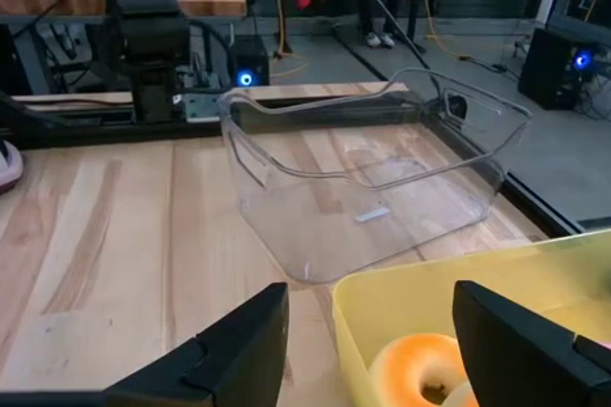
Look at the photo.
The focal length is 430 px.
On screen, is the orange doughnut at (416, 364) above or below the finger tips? The orange doughnut at (416, 364) appears below the finger tips in the picture.
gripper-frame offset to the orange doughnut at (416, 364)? The fingertips need to go 3.3 cm to the right, 10.6 cm down and 11.3 cm forward.
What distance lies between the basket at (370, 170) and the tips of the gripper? Around 40.8 cm to the basket at (370, 170).
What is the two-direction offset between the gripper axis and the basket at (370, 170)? To line the gripper up with the basket at (370, 170) in its own frame, it should move 2.3 cm to the right and 5.3 cm down.
